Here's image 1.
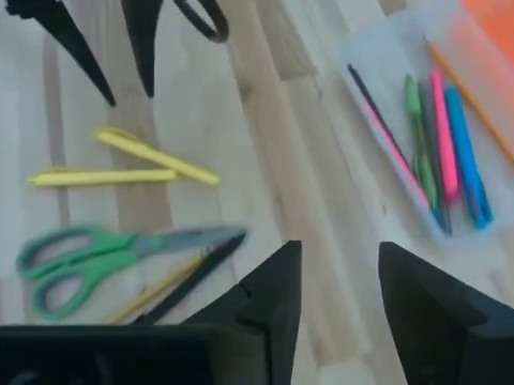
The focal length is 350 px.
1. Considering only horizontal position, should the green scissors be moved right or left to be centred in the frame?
right
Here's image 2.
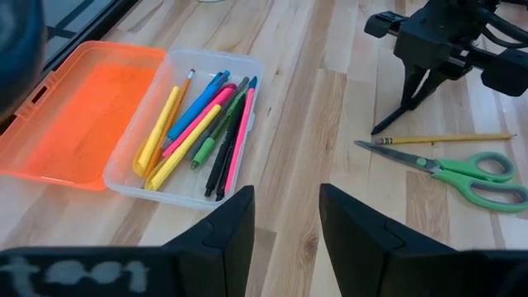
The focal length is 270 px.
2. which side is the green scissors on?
right
